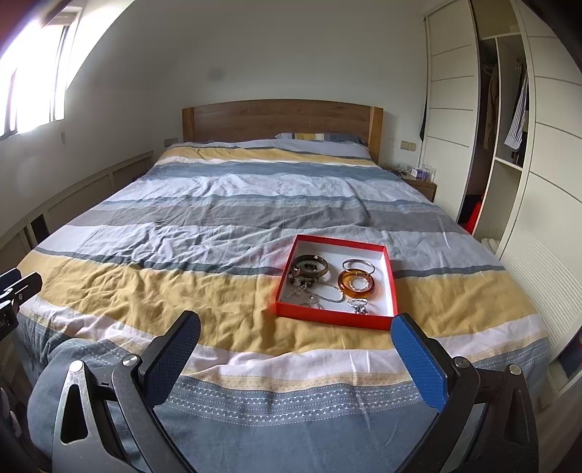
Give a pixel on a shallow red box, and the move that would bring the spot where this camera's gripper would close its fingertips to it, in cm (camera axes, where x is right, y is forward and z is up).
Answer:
[335,320], offset (6.2, 21.4, -7.9)

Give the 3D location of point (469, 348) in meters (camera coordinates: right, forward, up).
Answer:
(0.299, 0.273, -0.172)

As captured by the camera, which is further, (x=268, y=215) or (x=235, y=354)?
(x=268, y=215)

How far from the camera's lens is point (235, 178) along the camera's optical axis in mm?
1029

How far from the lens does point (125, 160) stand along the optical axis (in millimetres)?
1495

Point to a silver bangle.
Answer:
(358, 263)

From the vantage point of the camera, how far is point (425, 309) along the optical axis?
0.36 m

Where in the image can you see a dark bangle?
(320, 271)

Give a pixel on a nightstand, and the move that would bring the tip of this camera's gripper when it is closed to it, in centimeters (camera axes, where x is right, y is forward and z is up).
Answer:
(420,184), offset (108.0, 154.8, 59.1)

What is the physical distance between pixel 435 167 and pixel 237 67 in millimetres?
2010

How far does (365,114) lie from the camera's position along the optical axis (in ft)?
5.52

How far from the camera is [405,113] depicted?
66.32 inches

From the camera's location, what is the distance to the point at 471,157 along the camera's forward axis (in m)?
1.15

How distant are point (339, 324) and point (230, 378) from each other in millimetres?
189

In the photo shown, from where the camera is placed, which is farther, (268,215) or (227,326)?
(268,215)

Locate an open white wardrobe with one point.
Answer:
(509, 146)

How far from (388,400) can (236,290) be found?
0.32 meters

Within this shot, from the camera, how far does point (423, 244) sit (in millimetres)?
546

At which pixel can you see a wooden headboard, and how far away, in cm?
[282,118], 172.9 cm

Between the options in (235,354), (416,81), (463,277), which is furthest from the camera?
(416,81)

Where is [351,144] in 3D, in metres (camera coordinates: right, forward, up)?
(0.445, 1.635, 0.834)

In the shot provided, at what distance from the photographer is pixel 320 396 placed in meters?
0.23

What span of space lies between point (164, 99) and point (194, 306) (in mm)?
2309
